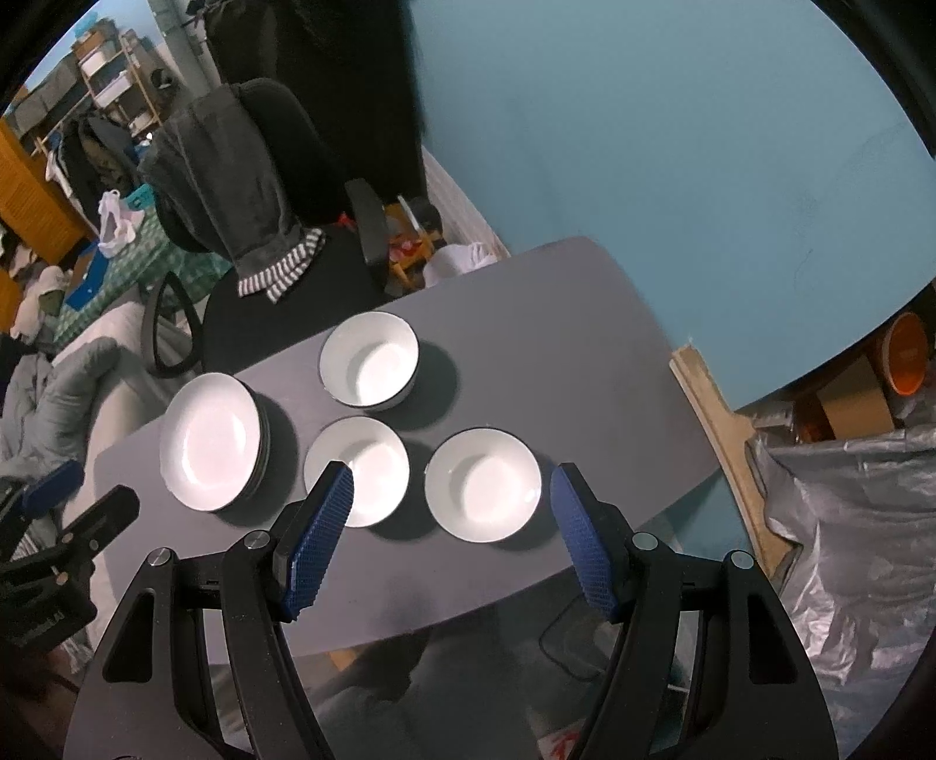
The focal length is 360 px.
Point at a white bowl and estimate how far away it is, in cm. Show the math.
Location: (482, 476)
Endpoints: (425, 485), (541, 485)
Span in the image = 541 - 425 = 116 px
Actual span ≈ 11.0 cm
Depth = focal length * actual span / span in the image = 360 * 11.0 / 116 = 34.1 cm
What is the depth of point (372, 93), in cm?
75.6
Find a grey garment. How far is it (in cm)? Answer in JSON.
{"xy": [209, 167], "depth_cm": 55.4}
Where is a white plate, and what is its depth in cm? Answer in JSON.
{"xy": [209, 439], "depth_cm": 38.5}
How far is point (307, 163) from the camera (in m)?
0.639
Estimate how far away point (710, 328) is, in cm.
33.7
